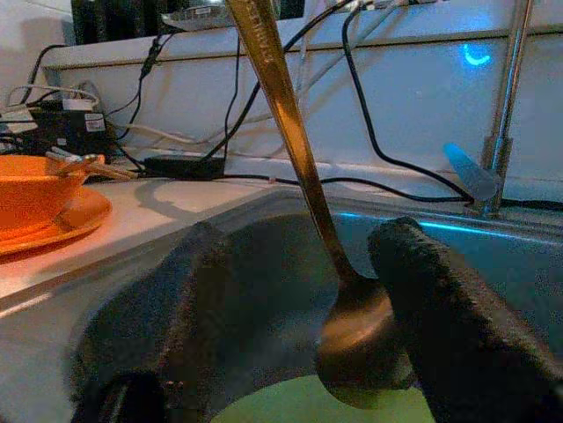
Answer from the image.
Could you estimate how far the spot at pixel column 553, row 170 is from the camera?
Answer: 39.4 centimeters.
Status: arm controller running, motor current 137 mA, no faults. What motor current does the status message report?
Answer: The reported motor current is 137 mA.
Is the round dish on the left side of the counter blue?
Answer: No, the dish on the left is orange.
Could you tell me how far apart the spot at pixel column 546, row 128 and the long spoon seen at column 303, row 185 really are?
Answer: 40.5 centimeters.
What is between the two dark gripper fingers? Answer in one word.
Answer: Spoon
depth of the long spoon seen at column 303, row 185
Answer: 10.5 centimeters.
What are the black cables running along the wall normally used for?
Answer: They are normally used to carry electrical power or signals to devices.
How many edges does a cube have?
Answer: A cube has 12 edges.
